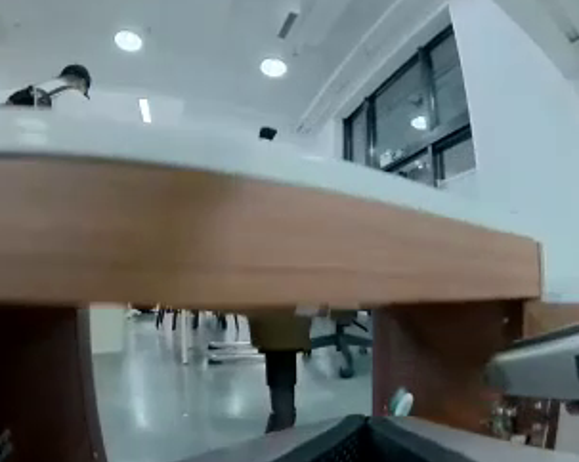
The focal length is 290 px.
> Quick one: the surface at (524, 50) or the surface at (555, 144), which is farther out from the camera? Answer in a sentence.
The surface at (524, 50) is further away.
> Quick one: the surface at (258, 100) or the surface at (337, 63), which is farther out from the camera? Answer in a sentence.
The surface at (258, 100) is further away.
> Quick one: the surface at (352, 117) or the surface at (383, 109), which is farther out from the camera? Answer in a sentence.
The surface at (352, 117) is further away.
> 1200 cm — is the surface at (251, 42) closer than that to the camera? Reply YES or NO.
YES
